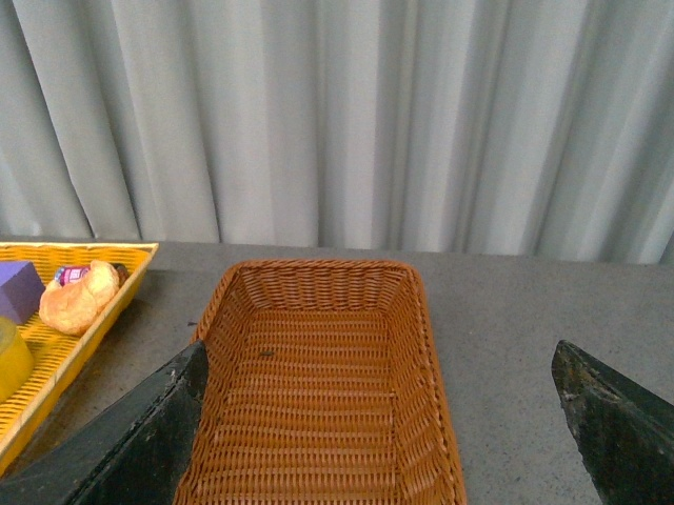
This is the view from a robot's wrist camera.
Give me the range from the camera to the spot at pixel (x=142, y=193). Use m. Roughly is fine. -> 0.70 m
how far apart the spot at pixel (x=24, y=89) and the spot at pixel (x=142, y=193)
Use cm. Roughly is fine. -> 21 cm
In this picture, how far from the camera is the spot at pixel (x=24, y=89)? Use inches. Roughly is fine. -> 24 in
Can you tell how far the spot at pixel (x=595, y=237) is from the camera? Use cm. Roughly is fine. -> 67 cm
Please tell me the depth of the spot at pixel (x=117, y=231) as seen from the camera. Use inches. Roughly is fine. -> 29 in
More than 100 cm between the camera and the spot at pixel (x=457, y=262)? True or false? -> False
